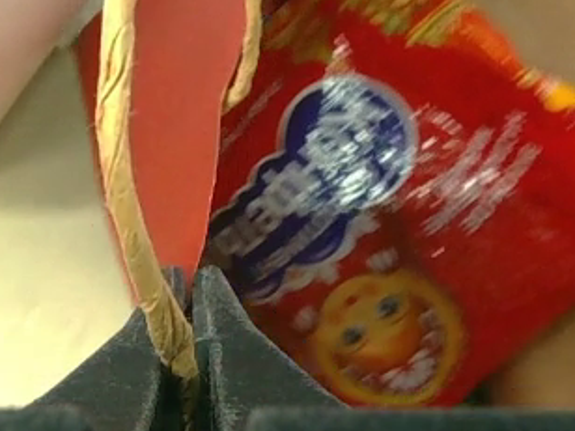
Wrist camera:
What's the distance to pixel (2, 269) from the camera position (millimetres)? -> 437 mm
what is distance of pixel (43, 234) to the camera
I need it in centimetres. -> 44.4 cm
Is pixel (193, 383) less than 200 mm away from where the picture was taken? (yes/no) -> Yes
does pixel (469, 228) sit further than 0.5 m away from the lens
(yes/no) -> No
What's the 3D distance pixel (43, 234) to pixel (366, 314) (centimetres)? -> 24.3 cm
